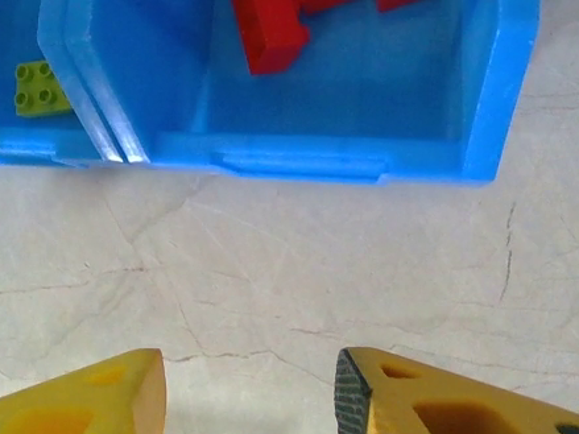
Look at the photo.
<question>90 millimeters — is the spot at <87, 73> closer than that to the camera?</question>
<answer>No.</answer>
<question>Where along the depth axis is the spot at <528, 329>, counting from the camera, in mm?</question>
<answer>Close to 245 millimeters.</answer>
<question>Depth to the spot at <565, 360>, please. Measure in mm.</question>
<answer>Somewhere near 242 millimeters.</answer>
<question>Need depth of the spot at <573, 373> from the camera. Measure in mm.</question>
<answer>241 millimeters, roughly.</answer>
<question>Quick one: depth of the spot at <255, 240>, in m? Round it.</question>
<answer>Somewhere near 0.27 meters.</answer>
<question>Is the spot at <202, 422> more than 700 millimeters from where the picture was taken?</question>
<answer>No.</answer>
